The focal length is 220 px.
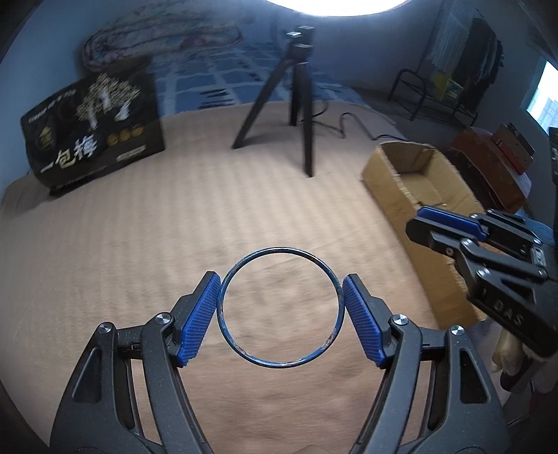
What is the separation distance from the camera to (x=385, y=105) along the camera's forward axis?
1.40 meters

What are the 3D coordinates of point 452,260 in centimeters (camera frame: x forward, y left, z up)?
(15.9, -17.2, -3.9)

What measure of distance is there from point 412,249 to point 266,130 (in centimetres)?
28.6

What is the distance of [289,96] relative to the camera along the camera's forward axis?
466mm

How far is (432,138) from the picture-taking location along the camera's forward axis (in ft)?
4.12

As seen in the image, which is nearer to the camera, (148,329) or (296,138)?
(148,329)

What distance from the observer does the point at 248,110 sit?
0.37 metres

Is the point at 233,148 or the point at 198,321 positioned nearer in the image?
the point at 198,321

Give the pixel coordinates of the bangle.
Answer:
(280, 308)

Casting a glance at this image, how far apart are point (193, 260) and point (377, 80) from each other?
212.8 centimetres

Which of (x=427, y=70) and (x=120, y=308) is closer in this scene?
(x=120, y=308)

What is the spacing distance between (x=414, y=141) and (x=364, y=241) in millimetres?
1305

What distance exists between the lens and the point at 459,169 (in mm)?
1062

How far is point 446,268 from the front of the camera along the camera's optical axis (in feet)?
0.54

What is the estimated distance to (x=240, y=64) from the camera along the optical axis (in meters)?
0.62

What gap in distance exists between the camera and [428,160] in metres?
0.31

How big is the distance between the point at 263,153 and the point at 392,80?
2.08 meters

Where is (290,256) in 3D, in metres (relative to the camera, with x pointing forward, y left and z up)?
(0.217, -0.011, -0.037)

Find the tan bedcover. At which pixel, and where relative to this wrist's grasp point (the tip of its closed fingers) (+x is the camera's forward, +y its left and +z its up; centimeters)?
(174, 227), offset (8.5, 11.4, 2.7)

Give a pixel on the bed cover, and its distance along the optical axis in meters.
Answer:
(146, 251), 0.193 meters
